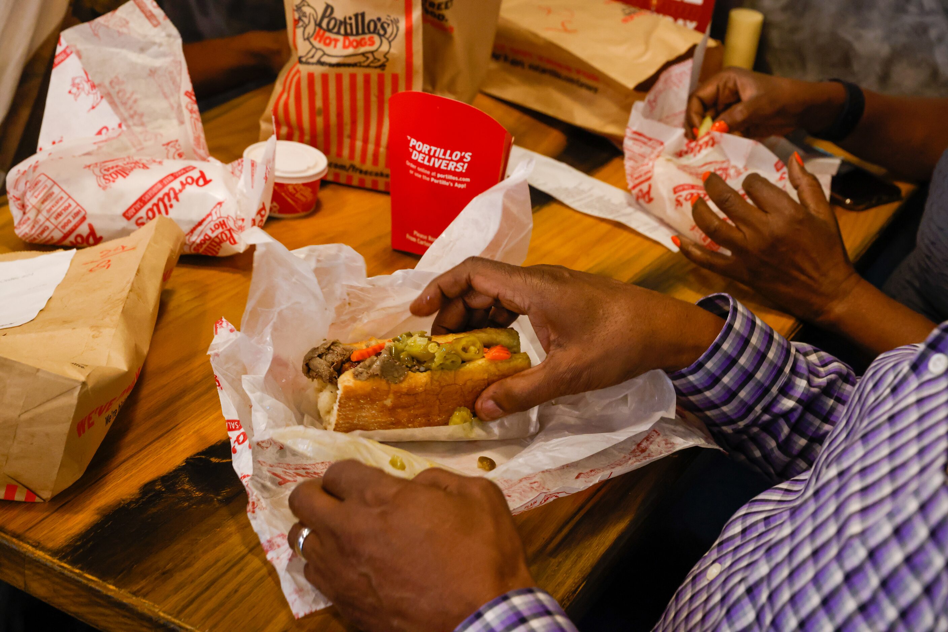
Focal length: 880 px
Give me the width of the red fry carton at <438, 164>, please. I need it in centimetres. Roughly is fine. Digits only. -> 10
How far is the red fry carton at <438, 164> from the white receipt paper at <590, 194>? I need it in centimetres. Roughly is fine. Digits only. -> 24
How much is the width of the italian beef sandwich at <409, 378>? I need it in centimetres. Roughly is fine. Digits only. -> 7
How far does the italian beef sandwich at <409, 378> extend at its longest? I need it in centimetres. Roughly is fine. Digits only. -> 16
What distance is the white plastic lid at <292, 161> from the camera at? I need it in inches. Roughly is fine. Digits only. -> 32
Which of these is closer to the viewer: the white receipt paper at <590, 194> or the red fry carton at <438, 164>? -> red fry carton
